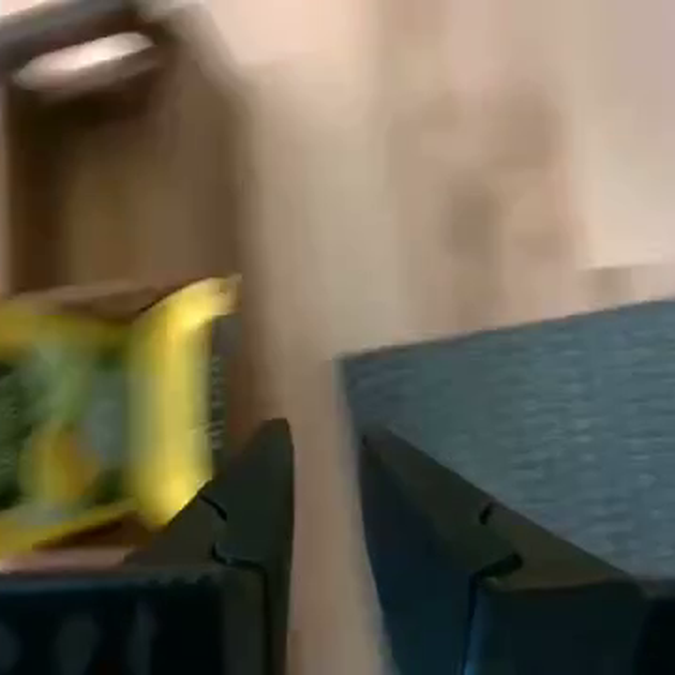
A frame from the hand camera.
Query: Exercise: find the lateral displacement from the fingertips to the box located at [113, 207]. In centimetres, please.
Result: The horizontal offset in the image from the tool tip to the box located at [113, 207] is 7.5 cm to the left.
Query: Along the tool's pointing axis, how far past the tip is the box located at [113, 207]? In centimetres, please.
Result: The approach depth from the fingertips to the box located at [113, 207] is about 14.6 cm.
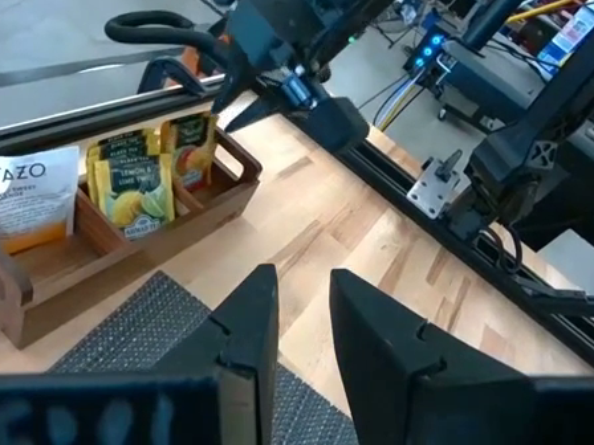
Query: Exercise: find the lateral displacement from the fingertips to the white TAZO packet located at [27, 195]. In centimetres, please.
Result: The horizontal offset in the image from the tool tip to the white TAZO packet located at [27, 195] is 17.0 cm to the left.
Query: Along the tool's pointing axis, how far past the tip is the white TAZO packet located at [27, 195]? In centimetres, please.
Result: The approach depth from the fingertips to the white TAZO packet located at [27, 195] is about 17.0 cm.
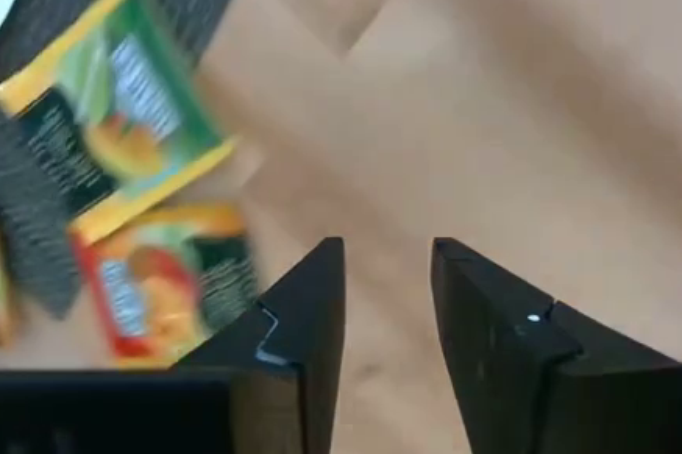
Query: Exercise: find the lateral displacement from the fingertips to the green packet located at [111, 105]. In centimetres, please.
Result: The horizontal offset in the image from the tool tip to the green packet located at [111, 105] is 9.0 cm to the left.
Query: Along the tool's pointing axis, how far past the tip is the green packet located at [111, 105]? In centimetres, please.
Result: The approach depth from the fingertips to the green packet located at [111, 105] is about 7.3 cm.
